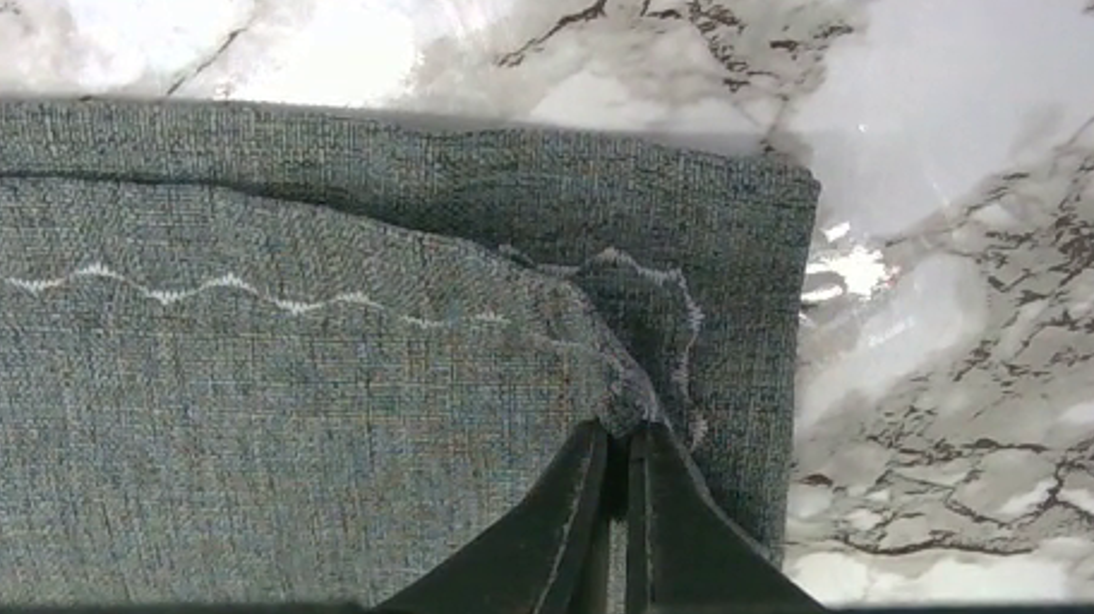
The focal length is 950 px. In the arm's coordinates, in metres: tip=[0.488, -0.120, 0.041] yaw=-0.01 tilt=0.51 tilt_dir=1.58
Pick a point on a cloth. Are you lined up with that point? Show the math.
Cloth: at (219, 351)
Spot straight below the gripper: (627, 397)
Error right in the picture ~ -0.071 m
Error up in the picture ~ 0.009 m
Picture right, in the arm's axes = (cos(yaw), sin(yaw)) = (cos(-0.01), sin(-0.01)) = (1.000, -0.010)
Picture up, in the arm's axes = (-sin(yaw), cos(yaw)) = (0.010, 1.000)
Move = error right * picture right + error up * picture up = -0.071 * (1.000, -0.010) + 0.009 * (0.010, 1.000) = (-0.071, 0.010) m
Target = tip + move = (0.488, -0.120) + (-0.071, 0.010) = (0.417, -0.110) m
Length of the move = sqrt((-0.071)**2 + 0.010**2) = 0.072 m
Lined up (within 0.02 m)? 0.072 >= 0.02, so no
